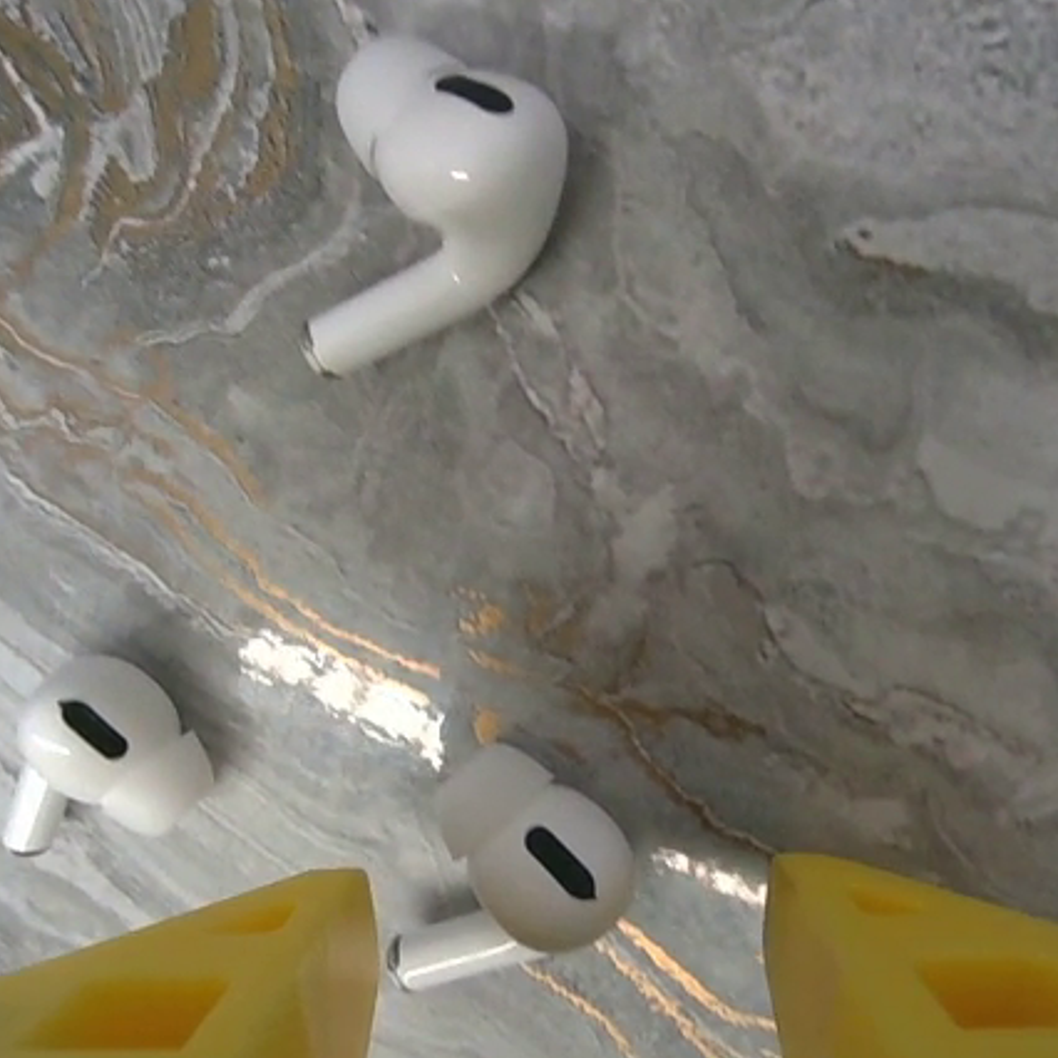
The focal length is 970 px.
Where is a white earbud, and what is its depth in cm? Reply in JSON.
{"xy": [105, 743], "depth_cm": 10.4}
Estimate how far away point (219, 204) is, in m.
0.101
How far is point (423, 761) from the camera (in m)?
0.108
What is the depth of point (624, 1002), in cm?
10.8
